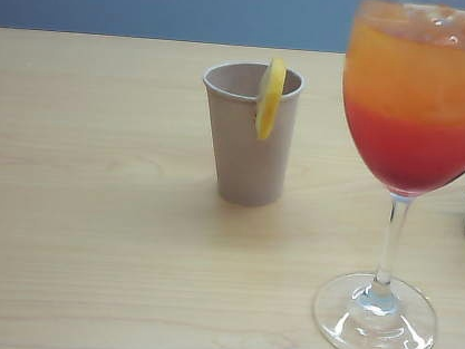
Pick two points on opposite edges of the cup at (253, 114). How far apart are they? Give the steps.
True size: about 11.1 cm
Endpoints: (253, 62), (253, 205)
Size in pixels = 205 - 62 = 143 px
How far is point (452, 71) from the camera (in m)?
0.202
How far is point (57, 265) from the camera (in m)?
0.319
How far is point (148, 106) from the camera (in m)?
0.538
